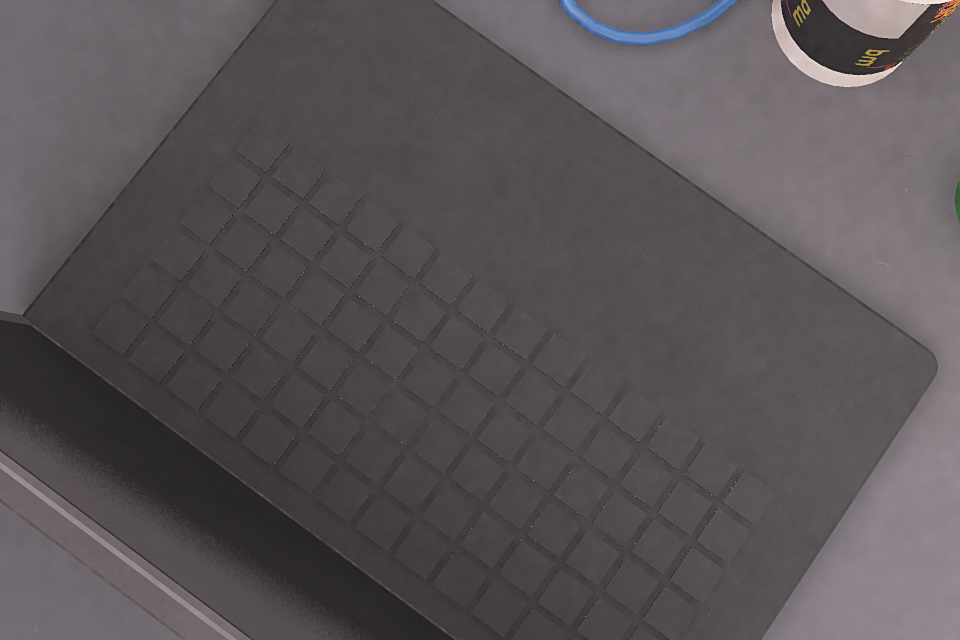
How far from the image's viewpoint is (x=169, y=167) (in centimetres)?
53.3

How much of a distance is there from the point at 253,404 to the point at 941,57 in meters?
0.335

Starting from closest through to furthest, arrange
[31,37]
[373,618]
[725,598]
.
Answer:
[373,618] → [725,598] → [31,37]

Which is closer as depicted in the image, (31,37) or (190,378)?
(190,378)

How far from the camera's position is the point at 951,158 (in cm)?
56.0

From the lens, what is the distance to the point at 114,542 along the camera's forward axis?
324 millimetres

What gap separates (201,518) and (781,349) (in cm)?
25.2

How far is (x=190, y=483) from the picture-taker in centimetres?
44.2

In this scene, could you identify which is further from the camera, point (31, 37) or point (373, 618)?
point (31, 37)

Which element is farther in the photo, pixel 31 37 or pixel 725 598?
pixel 31 37

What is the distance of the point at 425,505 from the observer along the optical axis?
1.689ft

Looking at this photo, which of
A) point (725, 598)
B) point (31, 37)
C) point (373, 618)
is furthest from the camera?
point (31, 37)

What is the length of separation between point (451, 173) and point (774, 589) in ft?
0.705

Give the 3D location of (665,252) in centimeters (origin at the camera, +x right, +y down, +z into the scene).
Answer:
(7.7, -2.8, 53.6)

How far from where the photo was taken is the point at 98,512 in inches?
13.27

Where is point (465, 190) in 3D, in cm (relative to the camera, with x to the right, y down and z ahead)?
(-0.6, -5.4, 53.6)

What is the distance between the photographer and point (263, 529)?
1.482 ft

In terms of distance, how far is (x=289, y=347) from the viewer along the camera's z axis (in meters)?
0.522

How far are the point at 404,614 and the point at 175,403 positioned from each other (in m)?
0.127

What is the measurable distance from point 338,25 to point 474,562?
0.232 m

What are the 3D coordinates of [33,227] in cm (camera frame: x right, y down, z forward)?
(-18.8, -3.9, 53.9)

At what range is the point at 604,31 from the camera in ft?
1.827

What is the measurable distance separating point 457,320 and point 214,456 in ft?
0.368
